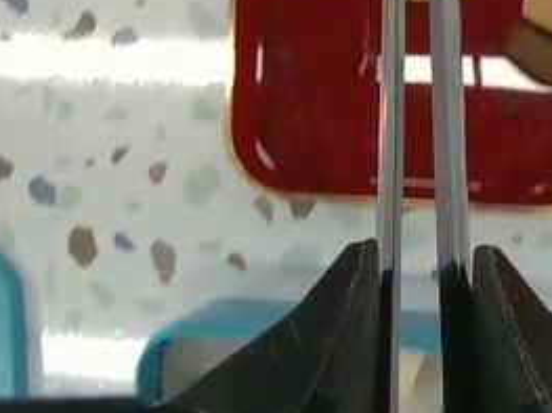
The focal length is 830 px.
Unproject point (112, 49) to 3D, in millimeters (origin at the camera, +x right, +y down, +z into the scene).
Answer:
(-75, -75, 407)

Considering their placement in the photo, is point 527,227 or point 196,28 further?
point 196,28

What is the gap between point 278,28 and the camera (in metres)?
0.383

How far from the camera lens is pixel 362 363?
93 millimetres

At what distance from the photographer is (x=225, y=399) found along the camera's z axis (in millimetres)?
81

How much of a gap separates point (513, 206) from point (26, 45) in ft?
0.797

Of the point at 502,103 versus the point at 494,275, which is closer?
the point at 494,275

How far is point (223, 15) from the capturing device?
39.1 cm

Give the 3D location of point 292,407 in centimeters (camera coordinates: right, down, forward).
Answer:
(0.2, 1.8, 7.8)

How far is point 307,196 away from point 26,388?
17.3 centimetres

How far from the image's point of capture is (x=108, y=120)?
410 mm

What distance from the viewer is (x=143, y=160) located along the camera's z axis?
0.407 m

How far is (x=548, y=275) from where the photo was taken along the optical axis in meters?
0.361

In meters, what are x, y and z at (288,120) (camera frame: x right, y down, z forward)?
(0.007, -0.040, 0.385)

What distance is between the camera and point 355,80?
0.375 meters

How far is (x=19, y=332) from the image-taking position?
0.429 meters

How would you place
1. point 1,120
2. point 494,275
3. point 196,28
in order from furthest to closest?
point 1,120 > point 196,28 > point 494,275

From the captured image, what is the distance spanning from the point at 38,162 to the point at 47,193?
0.051ft

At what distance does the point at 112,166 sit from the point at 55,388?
11.2 centimetres

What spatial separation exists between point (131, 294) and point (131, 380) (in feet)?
0.136

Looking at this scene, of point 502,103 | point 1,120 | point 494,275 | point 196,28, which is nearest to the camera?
point 494,275

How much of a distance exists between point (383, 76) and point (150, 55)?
0.112 m
